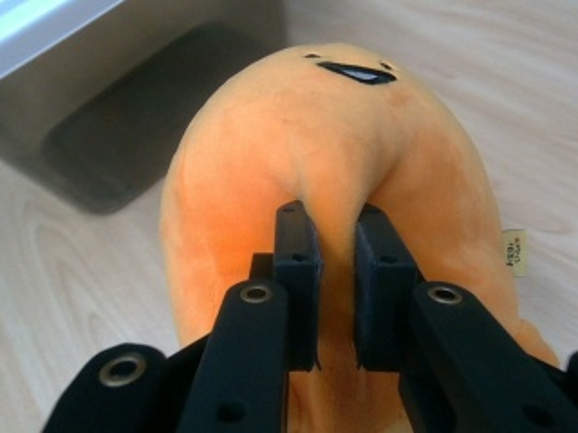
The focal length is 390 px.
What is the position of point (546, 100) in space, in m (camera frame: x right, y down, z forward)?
(0.167, -0.076, 0.254)

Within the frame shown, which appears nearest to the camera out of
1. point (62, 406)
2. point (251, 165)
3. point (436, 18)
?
point (62, 406)

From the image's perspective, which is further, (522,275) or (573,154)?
(573,154)

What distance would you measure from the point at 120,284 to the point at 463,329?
8.72 inches

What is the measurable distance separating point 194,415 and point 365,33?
1.079ft

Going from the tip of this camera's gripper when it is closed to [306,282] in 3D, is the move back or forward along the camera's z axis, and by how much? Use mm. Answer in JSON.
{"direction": "back", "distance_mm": 36}

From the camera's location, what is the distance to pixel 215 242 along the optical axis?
0.388 ft

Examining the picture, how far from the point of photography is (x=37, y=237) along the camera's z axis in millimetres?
270

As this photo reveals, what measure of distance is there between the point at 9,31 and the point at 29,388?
0.600ft

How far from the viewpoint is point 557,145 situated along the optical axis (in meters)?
0.235

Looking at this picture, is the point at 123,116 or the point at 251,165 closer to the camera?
the point at 251,165

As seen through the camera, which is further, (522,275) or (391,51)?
(391,51)

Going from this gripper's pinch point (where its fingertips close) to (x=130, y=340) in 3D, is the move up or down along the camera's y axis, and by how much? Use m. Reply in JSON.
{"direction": "down", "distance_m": 0.063}

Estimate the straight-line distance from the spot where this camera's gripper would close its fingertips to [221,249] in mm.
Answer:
29

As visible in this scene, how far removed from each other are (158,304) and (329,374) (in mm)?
161

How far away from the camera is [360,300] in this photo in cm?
8.6

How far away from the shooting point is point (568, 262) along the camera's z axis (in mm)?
200

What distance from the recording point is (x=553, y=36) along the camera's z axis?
0.920 feet

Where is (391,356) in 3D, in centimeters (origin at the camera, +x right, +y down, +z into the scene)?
(2.1, 2.9, 8.1)

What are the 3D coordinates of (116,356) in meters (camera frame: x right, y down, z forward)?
(-0.027, 0.022, 0.060)

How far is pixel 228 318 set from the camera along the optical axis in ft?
0.217

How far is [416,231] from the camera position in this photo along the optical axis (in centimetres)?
12.9

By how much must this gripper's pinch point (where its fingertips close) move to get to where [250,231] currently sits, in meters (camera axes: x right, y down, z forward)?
(-0.020, -0.002, 0.003)

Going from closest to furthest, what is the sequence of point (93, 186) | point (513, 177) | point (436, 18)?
point (513, 177)
point (93, 186)
point (436, 18)

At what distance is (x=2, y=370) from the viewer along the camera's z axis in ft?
0.735

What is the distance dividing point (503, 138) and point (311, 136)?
0.618 ft

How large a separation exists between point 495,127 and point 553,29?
0.105 metres
